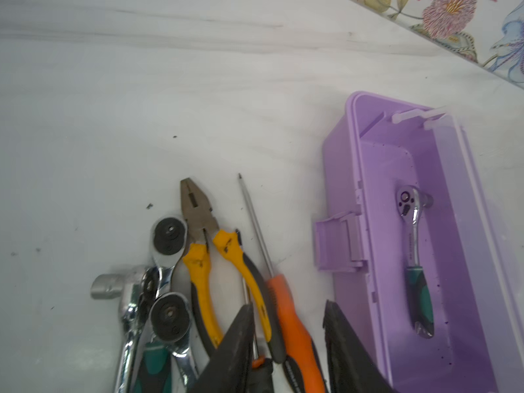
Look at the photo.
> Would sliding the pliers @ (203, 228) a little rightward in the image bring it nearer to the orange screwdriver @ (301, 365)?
yes
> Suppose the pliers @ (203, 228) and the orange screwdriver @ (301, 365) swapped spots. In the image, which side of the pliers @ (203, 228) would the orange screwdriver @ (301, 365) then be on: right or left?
left
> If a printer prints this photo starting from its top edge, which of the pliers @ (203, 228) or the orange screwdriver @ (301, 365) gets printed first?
the pliers
